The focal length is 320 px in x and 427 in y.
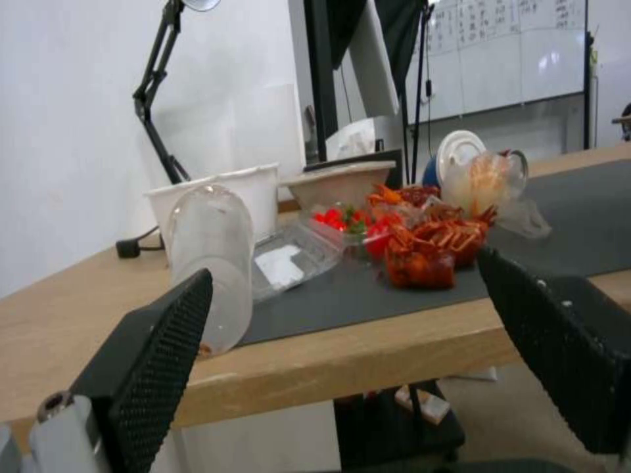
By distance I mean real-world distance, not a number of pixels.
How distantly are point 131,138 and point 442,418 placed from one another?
45.94 inches

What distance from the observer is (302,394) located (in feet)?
0.673

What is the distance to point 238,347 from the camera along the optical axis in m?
0.236

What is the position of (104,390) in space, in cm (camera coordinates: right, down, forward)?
(-4.5, 2.3, 6.7)

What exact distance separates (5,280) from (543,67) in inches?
130.37

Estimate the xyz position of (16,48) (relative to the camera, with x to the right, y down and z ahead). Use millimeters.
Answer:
(-721, -354, 751)

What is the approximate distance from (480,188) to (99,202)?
2.874 ft

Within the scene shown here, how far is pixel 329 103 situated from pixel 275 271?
667mm

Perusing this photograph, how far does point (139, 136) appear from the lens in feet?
2.617

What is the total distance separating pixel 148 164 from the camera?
81.1cm

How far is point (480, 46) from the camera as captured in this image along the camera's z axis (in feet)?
8.105

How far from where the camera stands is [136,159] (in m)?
0.807

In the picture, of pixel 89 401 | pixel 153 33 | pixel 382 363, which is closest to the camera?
pixel 89 401

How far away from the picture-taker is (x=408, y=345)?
0.668 feet

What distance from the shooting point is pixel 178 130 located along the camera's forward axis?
801 mm

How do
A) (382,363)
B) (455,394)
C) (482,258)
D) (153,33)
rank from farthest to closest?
(455,394) → (153,33) → (382,363) → (482,258)

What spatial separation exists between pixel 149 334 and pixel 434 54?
281.4cm

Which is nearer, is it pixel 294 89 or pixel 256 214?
pixel 256 214

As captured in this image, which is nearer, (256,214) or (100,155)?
(256,214)

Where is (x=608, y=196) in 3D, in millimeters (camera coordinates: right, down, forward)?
(367, -47, 402)

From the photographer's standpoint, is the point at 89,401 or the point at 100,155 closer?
the point at 89,401

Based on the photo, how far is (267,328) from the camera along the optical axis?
25.4 centimetres

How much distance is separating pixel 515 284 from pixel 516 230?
0.928 ft
